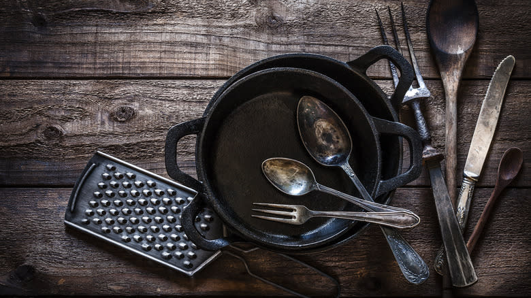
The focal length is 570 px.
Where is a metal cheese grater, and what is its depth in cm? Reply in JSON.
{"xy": [139, 213], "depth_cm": 55.9}
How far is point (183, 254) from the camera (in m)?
0.56
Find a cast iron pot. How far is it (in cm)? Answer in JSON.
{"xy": [219, 181], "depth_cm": 55.0}
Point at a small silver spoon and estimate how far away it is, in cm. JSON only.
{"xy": [338, 154], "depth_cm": 54.7}
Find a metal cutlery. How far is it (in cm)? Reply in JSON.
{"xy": [480, 145], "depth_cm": 57.6}
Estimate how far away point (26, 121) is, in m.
0.59
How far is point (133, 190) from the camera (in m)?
0.56
